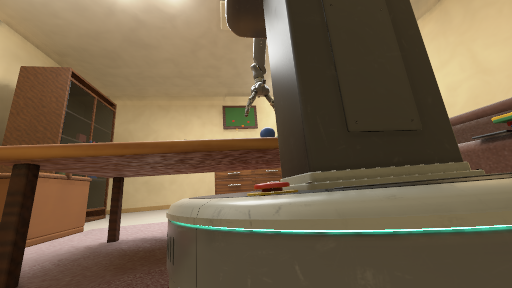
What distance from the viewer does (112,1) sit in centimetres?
239.4

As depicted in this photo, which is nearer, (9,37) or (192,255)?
(192,255)

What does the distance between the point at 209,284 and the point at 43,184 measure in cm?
199.1

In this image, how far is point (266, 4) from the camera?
0.389 m

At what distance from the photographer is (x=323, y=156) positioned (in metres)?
0.225

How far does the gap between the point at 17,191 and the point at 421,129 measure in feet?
3.658

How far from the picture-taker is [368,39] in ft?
0.916

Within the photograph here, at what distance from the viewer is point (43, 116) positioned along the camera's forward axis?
7.507 feet

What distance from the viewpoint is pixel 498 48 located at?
2187mm

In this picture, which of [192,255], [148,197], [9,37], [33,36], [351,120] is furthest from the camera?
[148,197]

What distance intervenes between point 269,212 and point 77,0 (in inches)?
142.68

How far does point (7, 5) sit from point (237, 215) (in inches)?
163.35

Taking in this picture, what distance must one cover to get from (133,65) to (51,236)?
3127 millimetres

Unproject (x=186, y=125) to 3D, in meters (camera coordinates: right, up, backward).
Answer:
(-1.701, 0.453, -4.657)

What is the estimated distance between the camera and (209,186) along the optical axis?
14.427 feet

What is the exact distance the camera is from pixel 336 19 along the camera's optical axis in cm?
27.9

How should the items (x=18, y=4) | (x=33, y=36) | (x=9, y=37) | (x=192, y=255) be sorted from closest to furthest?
(x=192, y=255)
(x=18, y=4)
(x=9, y=37)
(x=33, y=36)

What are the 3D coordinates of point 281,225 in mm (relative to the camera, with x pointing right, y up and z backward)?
(16, -51, -119)

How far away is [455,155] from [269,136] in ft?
2.019

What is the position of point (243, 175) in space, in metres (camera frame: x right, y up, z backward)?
(-0.220, -0.555, -3.351)

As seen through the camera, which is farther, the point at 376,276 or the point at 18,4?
the point at 18,4

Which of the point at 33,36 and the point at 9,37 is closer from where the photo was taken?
the point at 9,37

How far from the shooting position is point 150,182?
13.853ft
